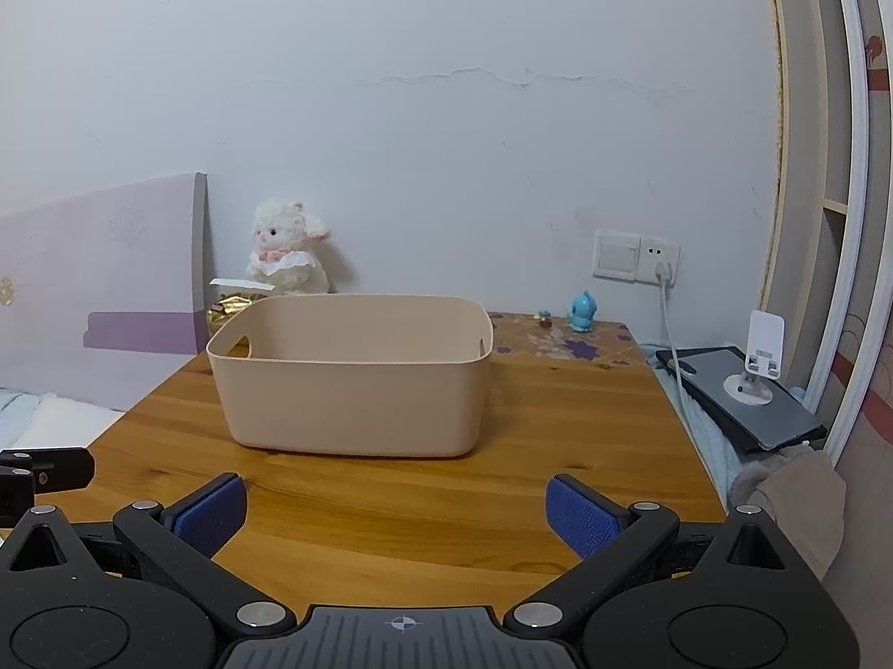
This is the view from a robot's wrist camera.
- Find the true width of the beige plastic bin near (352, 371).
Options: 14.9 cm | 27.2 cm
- 27.2 cm
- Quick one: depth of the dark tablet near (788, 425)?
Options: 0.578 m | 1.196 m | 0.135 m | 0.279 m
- 0.578 m
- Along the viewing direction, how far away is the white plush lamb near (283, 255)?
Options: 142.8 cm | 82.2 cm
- 82.2 cm
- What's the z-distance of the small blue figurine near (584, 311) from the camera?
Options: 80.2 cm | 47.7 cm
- 80.2 cm
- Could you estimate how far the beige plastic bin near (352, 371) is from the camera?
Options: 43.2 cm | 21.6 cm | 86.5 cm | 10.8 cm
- 43.2 cm
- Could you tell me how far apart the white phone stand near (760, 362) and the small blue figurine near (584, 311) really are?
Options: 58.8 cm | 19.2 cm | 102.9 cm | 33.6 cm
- 33.6 cm
